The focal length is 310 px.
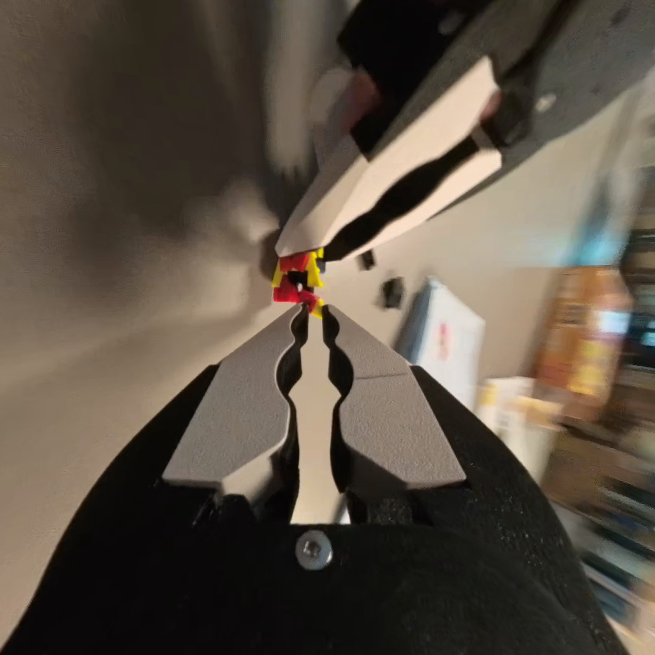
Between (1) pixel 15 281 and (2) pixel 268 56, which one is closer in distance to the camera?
(1) pixel 15 281

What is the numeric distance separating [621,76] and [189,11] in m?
0.17

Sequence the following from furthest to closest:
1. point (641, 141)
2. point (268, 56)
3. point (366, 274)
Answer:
point (641, 141) > point (366, 274) > point (268, 56)

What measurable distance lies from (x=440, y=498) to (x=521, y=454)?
49.0cm

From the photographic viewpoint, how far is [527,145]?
13.9 cm

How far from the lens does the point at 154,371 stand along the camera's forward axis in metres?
0.14

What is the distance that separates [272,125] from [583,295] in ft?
1.41

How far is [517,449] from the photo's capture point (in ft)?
1.34

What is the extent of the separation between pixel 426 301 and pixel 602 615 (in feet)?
0.70

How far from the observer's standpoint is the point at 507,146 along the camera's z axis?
136 millimetres

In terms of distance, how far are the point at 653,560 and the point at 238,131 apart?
17.328 feet

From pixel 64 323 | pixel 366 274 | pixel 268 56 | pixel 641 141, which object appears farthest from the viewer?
pixel 641 141

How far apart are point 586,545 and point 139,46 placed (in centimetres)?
572.9

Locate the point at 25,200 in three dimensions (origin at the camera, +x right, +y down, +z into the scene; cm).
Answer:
(-10.7, -4.5, 10.7)

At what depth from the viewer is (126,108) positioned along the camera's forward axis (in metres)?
0.12

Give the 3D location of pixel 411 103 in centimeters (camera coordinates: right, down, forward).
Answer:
(2.4, -6.5, 9.3)

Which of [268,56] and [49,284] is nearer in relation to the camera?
[49,284]

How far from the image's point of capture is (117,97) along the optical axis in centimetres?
11.8

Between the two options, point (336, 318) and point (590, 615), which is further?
point (336, 318)

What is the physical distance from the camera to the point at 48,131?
10.8 centimetres

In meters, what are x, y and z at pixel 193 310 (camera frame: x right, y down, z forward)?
(-0.065, -0.008, 0.148)

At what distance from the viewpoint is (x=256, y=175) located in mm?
156

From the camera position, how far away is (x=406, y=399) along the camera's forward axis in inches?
3.30
